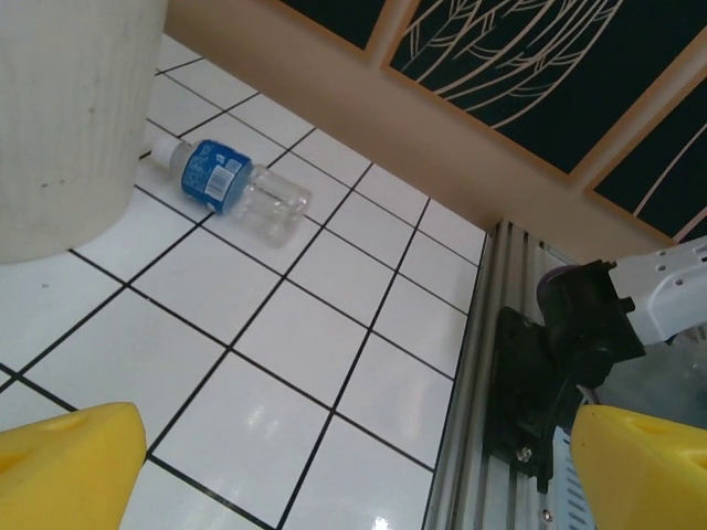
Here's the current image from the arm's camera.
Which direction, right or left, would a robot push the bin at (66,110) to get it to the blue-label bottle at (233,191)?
Right.

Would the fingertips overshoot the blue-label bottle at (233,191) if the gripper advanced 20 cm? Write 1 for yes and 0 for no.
0

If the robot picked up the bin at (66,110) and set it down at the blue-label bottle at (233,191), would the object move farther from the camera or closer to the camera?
Farther.

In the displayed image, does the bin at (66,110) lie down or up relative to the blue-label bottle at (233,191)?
Up.

